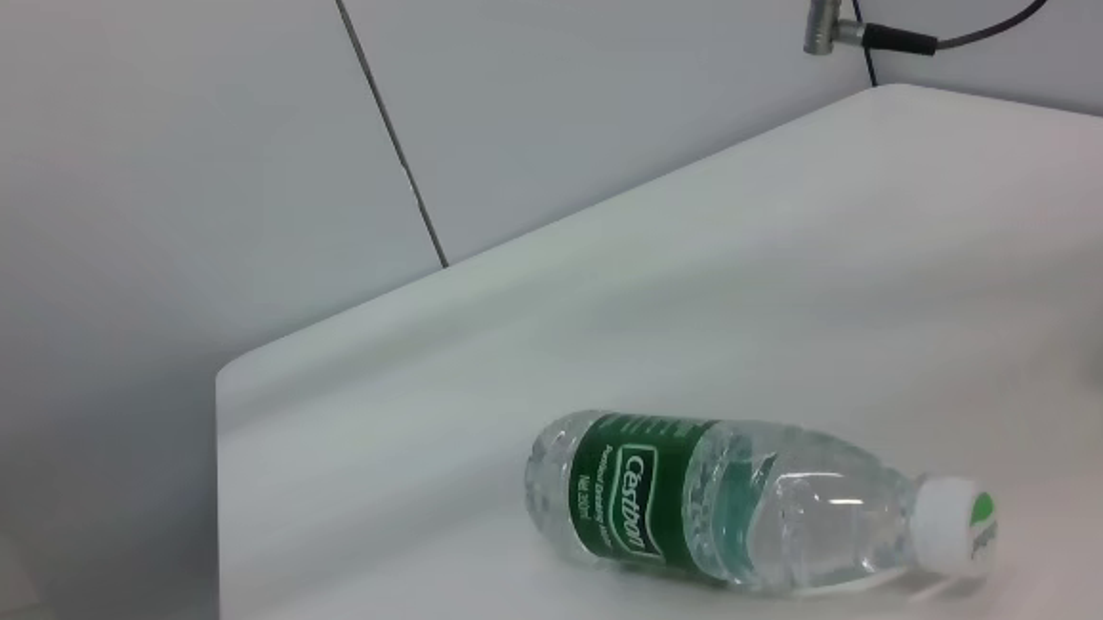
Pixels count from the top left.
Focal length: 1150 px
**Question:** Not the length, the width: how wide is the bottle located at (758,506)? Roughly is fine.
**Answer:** 6 centimeters

